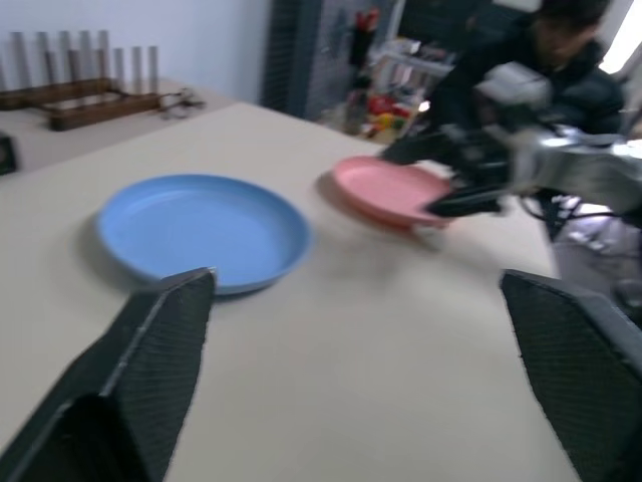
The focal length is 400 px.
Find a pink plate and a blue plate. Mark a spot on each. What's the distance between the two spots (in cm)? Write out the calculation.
Pink plate: at (386, 192), depth ≈ 55.7 cm
Blue plate: at (202, 226), depth ≈ 38.7 cm
Offset in the image plane ≈ 21.5 cm
Depth offset = 55.7 − 38.7 = 17.0 cm
Distance = √(offset in the image plane² + depth offset²) = √(21.5² + 17.0²) = 27.4 cm
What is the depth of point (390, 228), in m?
0.478
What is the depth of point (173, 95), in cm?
67.3
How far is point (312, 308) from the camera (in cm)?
33.0
